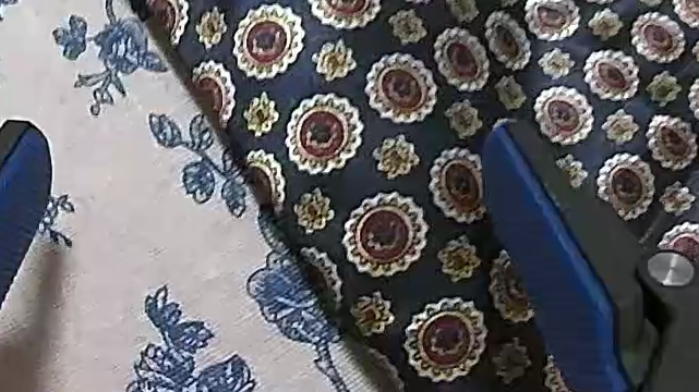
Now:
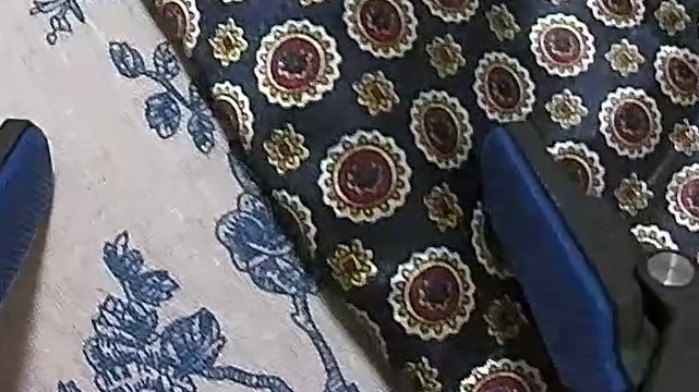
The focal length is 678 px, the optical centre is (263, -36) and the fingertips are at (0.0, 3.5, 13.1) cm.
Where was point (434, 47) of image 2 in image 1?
[453, 111]
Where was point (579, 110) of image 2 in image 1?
[579, 174]
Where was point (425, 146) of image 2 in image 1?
[445, 202]
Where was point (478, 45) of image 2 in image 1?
[490, 111]
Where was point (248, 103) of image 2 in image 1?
[279, 170]
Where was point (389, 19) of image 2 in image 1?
[410, 86]
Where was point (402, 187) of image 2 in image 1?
[418, 243]
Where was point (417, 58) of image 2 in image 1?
[437, 121]
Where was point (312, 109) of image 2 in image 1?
[336, 175]
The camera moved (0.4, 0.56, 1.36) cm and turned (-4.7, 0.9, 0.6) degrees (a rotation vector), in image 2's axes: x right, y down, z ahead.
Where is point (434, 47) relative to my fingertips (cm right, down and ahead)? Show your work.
In image 1: (453, 111)
Lens distortion: too large to triangulate
Estimated depth ~ 13.2 cm
Right of the camera = (x - centre x) * depth / focal length = (434 - 263) * 13.2 / 678 = 3.3 cm
Down from the camera = (y - centre y) * depth / focal length = (47 - (-36)) * 13.2 / 678 = 1.6 cm
Offset = (right, down, depth) - fingertips = (3.3, 1.6, 13.2) - (0.0, 3.5, 13.1) = (3.3, -1.9, 0.1) cm
Between the fingers? maybe
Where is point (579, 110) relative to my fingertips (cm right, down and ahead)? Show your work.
In image 1: (579, 174)
Lens distortion: too large to triangulate
Estimated depth ~ 13.0 cm
Right of the camera ~ 6.7 cm
Down from the camera ~ 3.1 cm
Offset = (right, down, depth) - fingertips = (6.7, 3.1, 13.0) - (0.0, 3.5, 13.1) = (6.7, -0.4, -0.1) cm
Between the fingers? no
